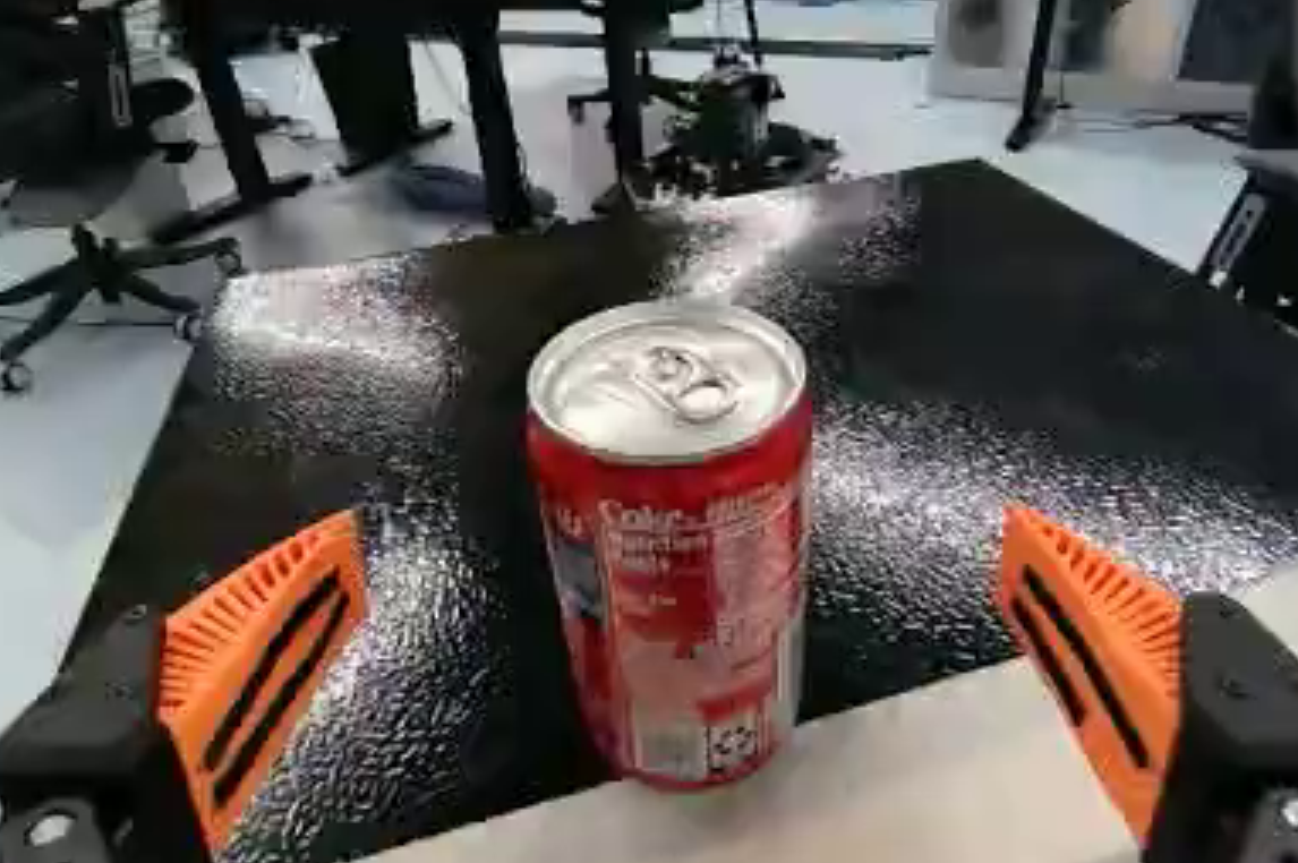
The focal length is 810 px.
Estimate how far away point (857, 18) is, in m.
4.81
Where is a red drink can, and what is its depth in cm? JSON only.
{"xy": [677, 541], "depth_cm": 14.8}
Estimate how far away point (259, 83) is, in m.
4.13
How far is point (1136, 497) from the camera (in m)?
0.27
